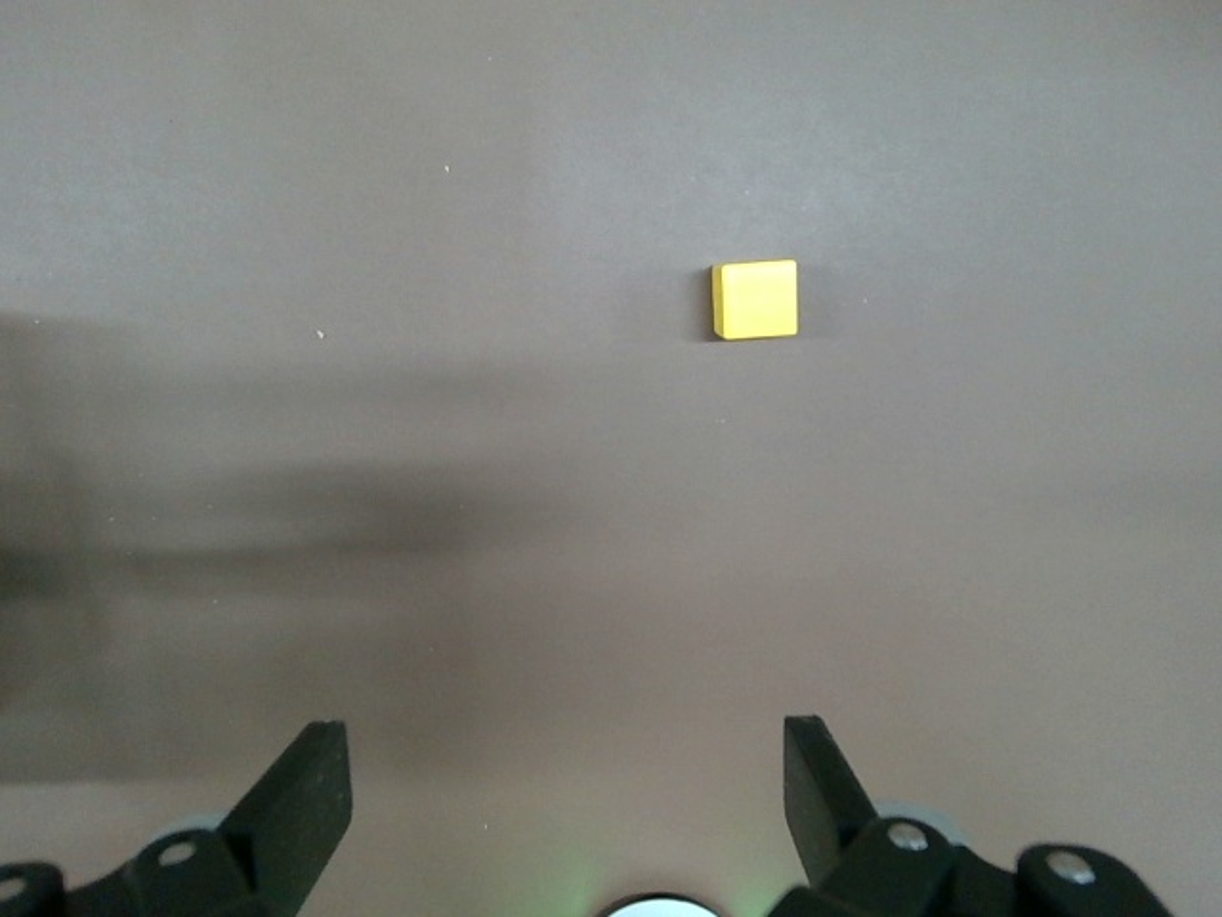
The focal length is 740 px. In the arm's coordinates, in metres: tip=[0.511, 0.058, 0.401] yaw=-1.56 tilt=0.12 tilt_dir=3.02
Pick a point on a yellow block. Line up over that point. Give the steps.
Yellow block: at (757, 291)
Where the gripper would land: (604, 412)
Offset right in the picture ~ 0.104 m
Offset up in the picture ~ 0.089 m
Picture right, in the arm's axes = (cos(yaw), sin(yaw)) = (cos(-1.56), sin(-1.56)) = (0.011, -1.000)
Picture up, in the arm's axes = (-sin(yaw), cos(yaw)) = (1.000, 0.011)
Move = offset right * picture right + offset up * picture up = 0.104 * (0.011, -1.000) + 0.089 * (1.000, 0.011) = (0.090, -0.103) m
Target = tip + move = (0.511, 0.058) + (0.090, -0.103) = (0.601, -0.045) m
Distance to move = sqrt(0.090**2 + (-0.103)**2) = 0.137 m
Lined up already (within 0.02 m)? 0.137 >= 0.02, so no
